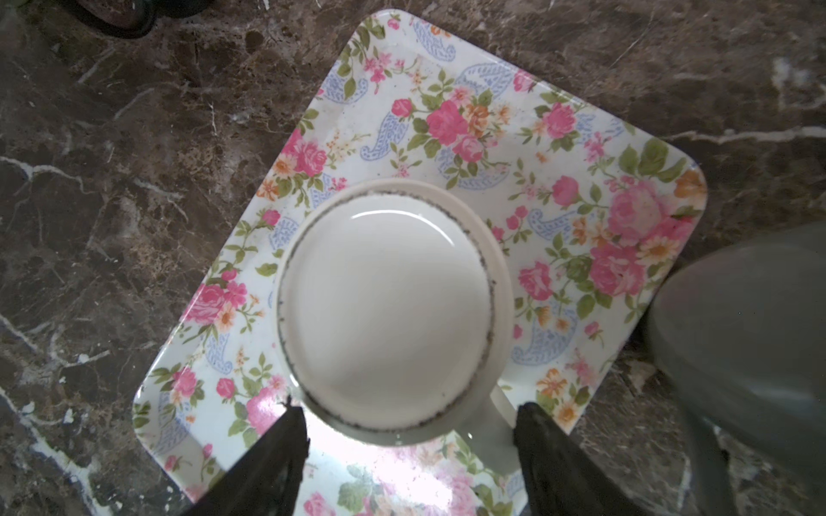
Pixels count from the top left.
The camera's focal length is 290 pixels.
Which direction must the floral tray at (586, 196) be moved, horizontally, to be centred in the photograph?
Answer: left
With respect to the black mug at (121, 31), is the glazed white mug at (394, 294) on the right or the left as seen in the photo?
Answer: right
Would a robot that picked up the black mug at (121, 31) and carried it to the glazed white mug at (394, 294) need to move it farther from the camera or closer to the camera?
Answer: closer
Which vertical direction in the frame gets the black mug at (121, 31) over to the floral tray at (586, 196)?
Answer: down
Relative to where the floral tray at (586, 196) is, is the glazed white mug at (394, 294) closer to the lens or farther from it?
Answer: closer
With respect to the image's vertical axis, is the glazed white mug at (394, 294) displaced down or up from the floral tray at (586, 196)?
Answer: down
